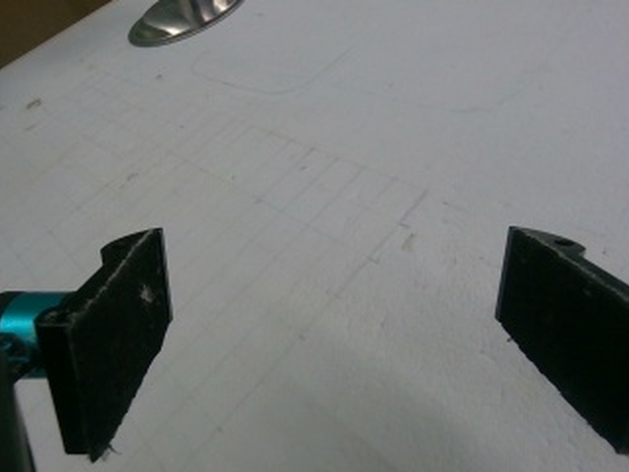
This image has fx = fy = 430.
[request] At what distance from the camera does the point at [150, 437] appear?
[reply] 16.6cm
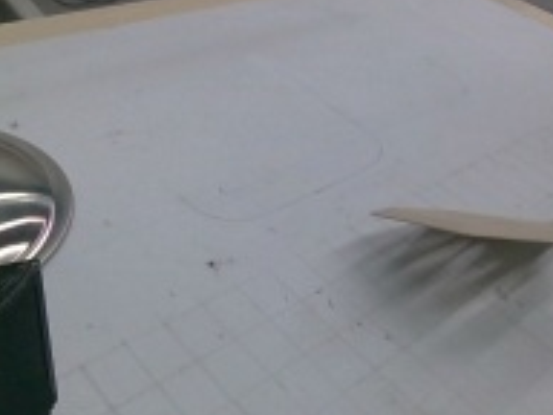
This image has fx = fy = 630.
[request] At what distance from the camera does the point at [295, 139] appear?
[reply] 39.7cm
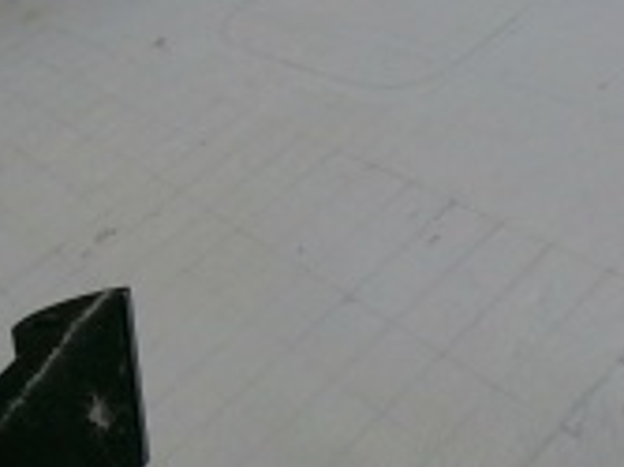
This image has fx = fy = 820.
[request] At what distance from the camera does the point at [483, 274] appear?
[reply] 23.2cm
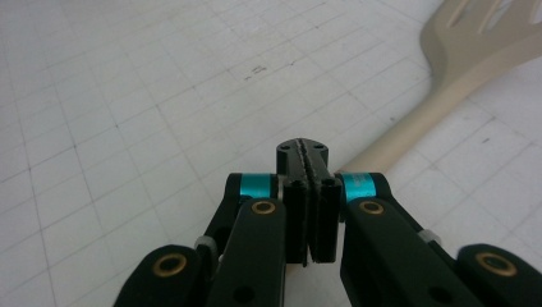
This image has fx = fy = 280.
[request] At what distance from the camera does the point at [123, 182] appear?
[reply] 13.6cm
